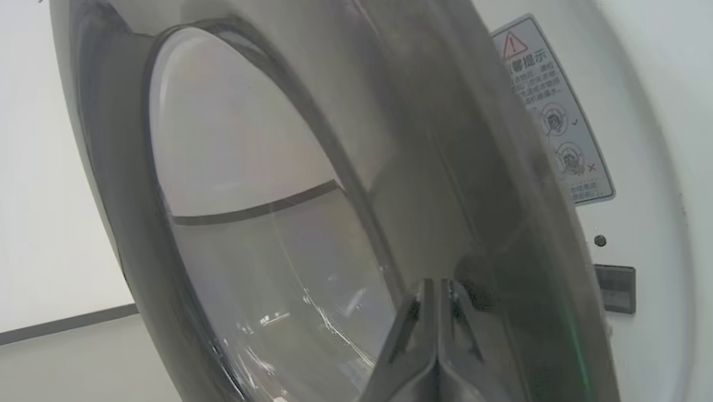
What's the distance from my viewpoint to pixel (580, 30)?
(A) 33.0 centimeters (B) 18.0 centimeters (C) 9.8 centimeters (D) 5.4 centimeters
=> (B) 18.0 centimeters
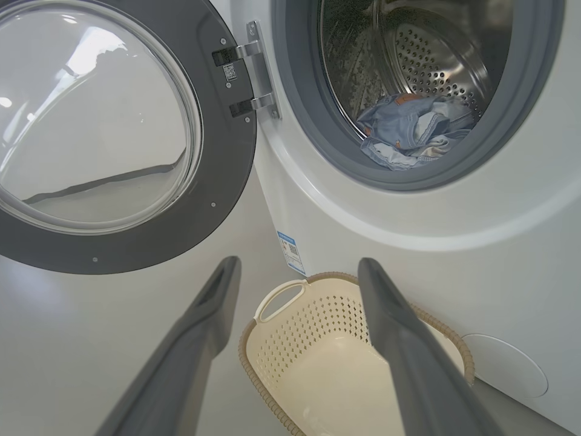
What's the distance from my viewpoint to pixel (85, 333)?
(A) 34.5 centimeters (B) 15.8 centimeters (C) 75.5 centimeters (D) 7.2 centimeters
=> (C) 75.5 centimeters
